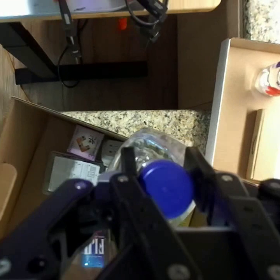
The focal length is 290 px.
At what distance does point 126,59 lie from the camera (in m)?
1.522

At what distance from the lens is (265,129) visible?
68.5 centimetres

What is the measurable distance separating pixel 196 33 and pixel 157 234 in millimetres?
1216

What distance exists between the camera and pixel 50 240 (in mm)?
88

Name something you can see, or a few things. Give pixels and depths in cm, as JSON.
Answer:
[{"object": "shallow carton", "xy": [237, 97], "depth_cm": 69.8}]

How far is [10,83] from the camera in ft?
4.763

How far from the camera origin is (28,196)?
63.4 centimetres

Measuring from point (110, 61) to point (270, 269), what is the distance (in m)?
1.518

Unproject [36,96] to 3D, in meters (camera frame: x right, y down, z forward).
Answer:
(-0.548, -0.231, 1.469)

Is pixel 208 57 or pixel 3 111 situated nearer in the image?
pixel 208 57

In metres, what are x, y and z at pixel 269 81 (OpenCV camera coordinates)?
(0.279, -0.128, 0.653)

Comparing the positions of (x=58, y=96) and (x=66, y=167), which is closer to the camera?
(x=66, y=167)

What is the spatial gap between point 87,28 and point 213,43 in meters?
0.781

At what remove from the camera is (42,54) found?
1.029m

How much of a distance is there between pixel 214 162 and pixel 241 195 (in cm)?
59.1

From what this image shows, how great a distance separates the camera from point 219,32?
92.8cm

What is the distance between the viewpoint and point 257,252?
7.9 centimetres

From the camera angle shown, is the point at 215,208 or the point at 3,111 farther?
the point at 3,111
